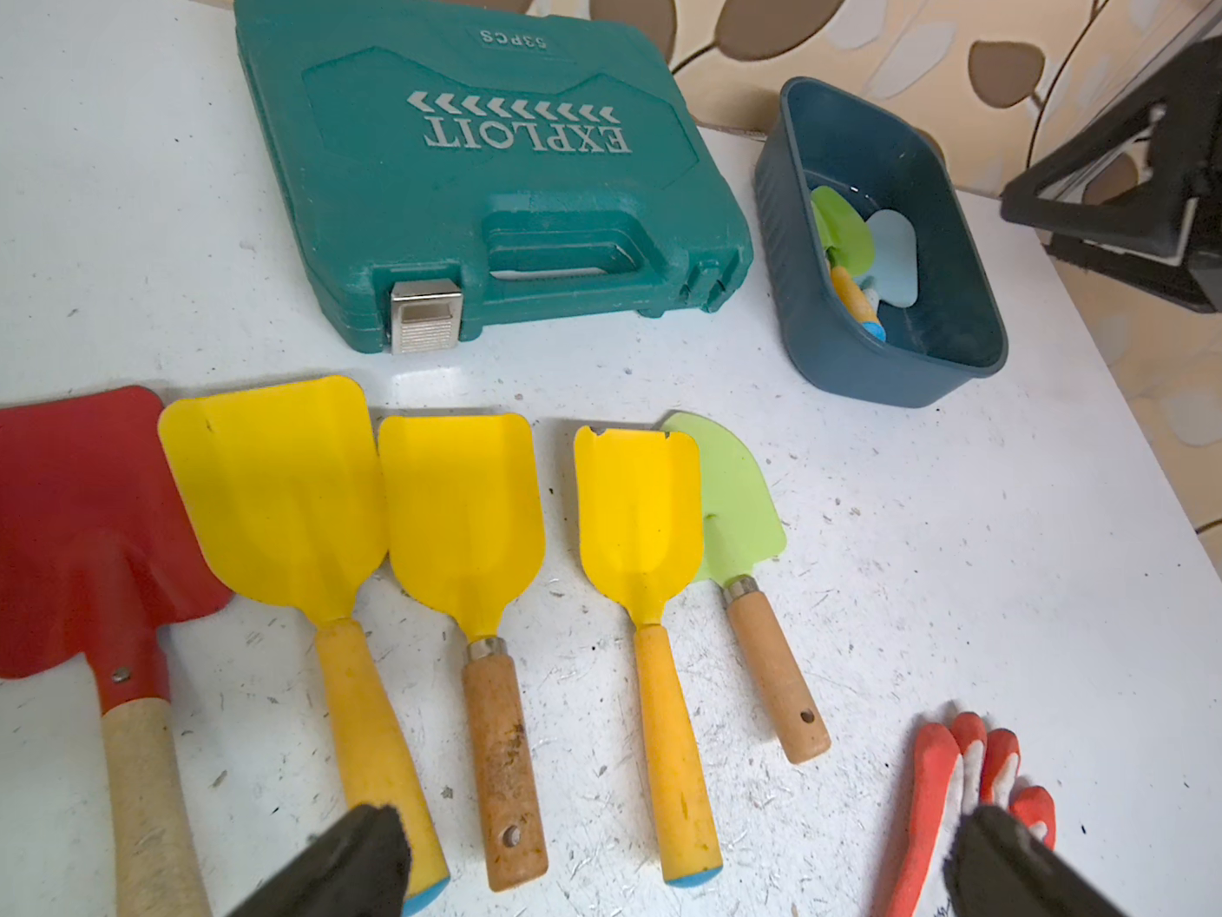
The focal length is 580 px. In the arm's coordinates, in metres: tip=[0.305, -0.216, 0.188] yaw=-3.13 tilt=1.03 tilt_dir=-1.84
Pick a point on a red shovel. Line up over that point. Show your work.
Red shovel: at (82, 566)
Going straight down, the gripper lands at: (509, 839)
Gap right in the picture ≈ -0.161 m
Gap up in the picture ≈ 0.082 m
Picture right, in the arm's axes = (cos(yaw), sin(yaw)) = (cos(-3.13), sin(-3.13)) = (-1.000, -0.012)
Picture up, in the arm's axes = (-sin(yaw), cos(yaw)) = (0.012, -1.000)
Move = gap right × picture right + gap up × picture up = -0.161 × (-1.000, -0.012) + 0.082 × (0.012, -1.000) = (0.162, -0.080) m
Goal = tip + move = (0.305, -0.216) + (0.162, -0.080) = (0.467, -0.296) m
Distance to move = √(0.162² + (-0.080)²) = 0.181 m
Lined up to begin with (within 0.02 m)? 0.181 ≥ 0.02, so no
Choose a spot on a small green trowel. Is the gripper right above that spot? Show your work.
Small green trowel: at (742, 519)
Going straight down, the gripper lands at: (509, 839)
Gap right in the picture ≈ 0.114 m
Gap up in the picture ≈ 0.153 m
Picture right, in the arm's axes = (cos(yaw), sin(yaw)) = (cos(-3.13), sin(-3.13)) = (-1.000, -0.012)
Picture up, in the arm's axes = (-sin(yaw), cos(yaw)) = (0.012, -1.000)
Move = gap right × picture right + gap up × picture up = 0.114 × (-1.000, -0.012) + 0.153 × (0.012, -1.000) = (-0.112, -0.154) m
Goal = tip + move = (0.305, -0.216) + (-0.112, -0.154) = (0.193, -0.370) m
Distance to move = √((-0.112)² + (-0.154)²) = 0.190 m
Lined up (within 0.02 m)? 0.190 ≥ 0.02, so no
